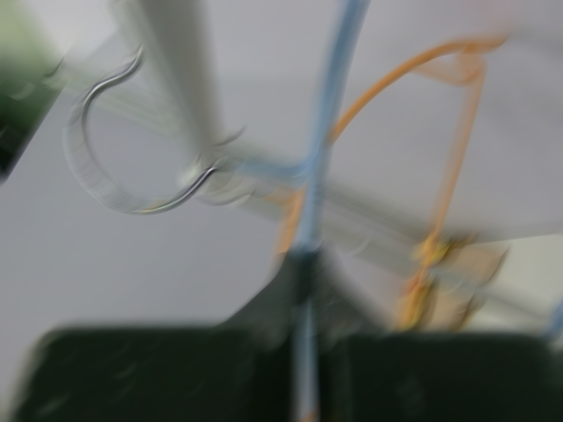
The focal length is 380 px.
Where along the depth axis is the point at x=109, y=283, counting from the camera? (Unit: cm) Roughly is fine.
~74 centimetres

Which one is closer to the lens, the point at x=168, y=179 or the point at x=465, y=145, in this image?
the point at x=465, y=145

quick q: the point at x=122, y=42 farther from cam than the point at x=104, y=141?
no

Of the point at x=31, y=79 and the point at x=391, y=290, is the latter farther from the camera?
no

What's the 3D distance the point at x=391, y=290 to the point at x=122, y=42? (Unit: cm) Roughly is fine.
~71 centimetres

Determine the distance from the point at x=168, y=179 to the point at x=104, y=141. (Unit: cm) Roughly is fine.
~14 centimetres

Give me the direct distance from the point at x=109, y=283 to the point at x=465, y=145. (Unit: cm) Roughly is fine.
~66 centimetres

